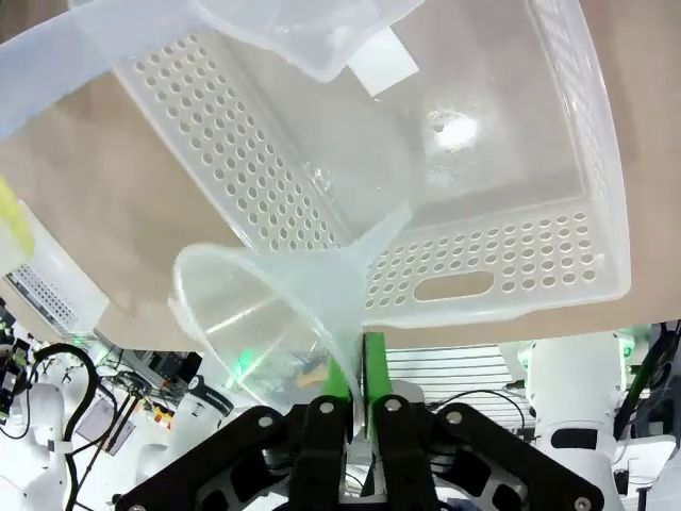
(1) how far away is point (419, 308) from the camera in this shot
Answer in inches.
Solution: 9.4 inches.
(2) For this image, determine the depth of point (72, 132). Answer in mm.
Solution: 343 millimeters.
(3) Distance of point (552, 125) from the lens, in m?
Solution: 0.196 meters.
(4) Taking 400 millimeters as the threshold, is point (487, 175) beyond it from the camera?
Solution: No.
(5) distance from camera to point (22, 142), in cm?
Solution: 39.1 centimeters.
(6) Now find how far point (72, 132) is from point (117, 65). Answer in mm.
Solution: 253 millimeters.
